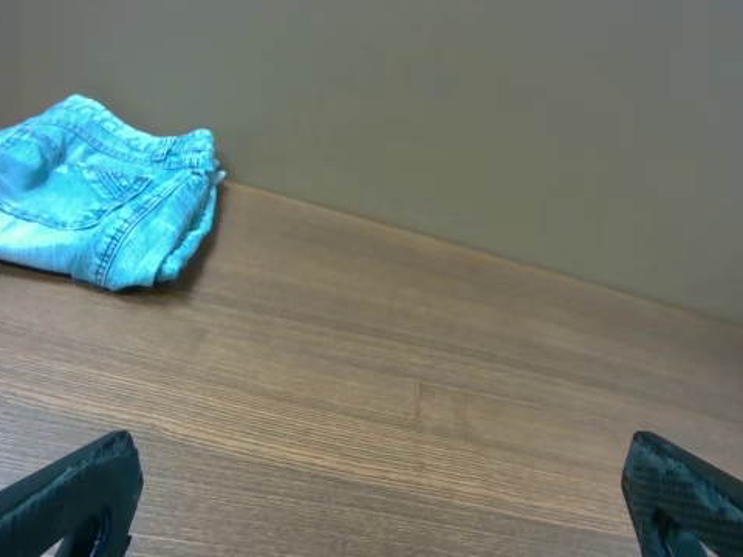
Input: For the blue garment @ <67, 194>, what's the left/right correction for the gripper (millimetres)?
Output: 273 mm left
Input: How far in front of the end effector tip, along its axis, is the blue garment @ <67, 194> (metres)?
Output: roughly 0.342 m
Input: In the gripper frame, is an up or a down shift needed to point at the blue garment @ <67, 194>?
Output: down
